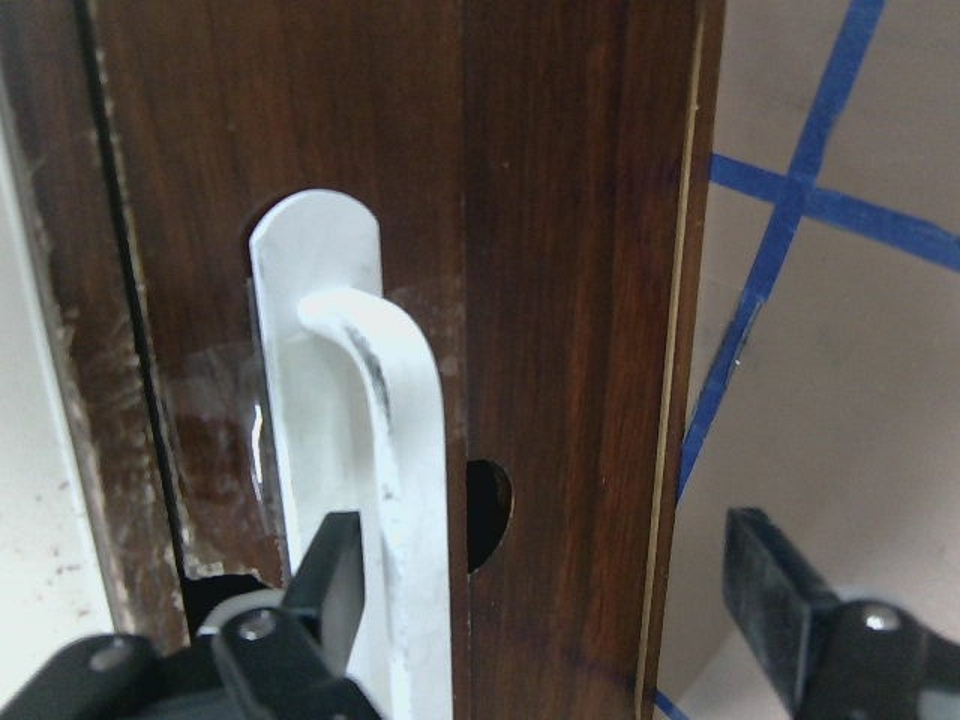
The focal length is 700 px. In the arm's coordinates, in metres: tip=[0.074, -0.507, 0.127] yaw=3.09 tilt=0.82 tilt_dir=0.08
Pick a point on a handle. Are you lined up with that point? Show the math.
Handle: pixel (375, 452)
Spot straight below the gripper: (802, 390)
Offset right in the image ≈ -0.009 m
Offset up in the image ≈ 0.027 m, ignoring height (the point only appears below the landing spot because of the viewpoint)
Image right, in the arm's axes = (cos(yaw), sin(yaw)) = (cos(3.09), sin(3.09)) = (-0.999, 0.052)
Image up, in the arm's axes = (-sin(yaw), cos(yaw)) = (-0.052, -0.999)
Move = offset right × image right + offset up × image up = -0.009 × (-0.999, 0.052) + 0.027 × (-0.052, -0.999) = (0.008, -0.027) m
Goal = tip + move = (0.074, -0.507) + (0.008, -0.027) = (0.082, -0.534) m
Distance to move = √(0.008² + (-0.027)²) = 0.028 m
Lined up (within 0.02 m)? 0.028 ≥ 0.02, so no
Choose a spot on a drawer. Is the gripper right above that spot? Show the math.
Drawer: pixel (572, 302)
Spot straight below the gripper: (802, 390)
Offset right in the image ≈ -0.042 m
Offset up in the image ≈ 0.036 m
Image right, in the arm's axes = (cos(yaw), sin(yaw)) = (cos(3.09), sin(3.09)) = (-0.999, 0.052)
Image up, in the arm's axes = (-sin(yaw), cos(yaw)) = (-0.052, -0.999)
Move = offset right × image right + offset up × image up = -0.042 × (-0.999, 0.052) + 0.036 × (-0.052, -0.999) = (0.040, -0.038) m
Goal = tip + move = (0.074, -0.507) + (0.040, -0.038) = (0.114, -0.545) m
Distance to move = √(0.040² + (-0.038)²) = 0.055 m
Lined up (within 0.02 m)? 0.055 ≥ 0.02, so no
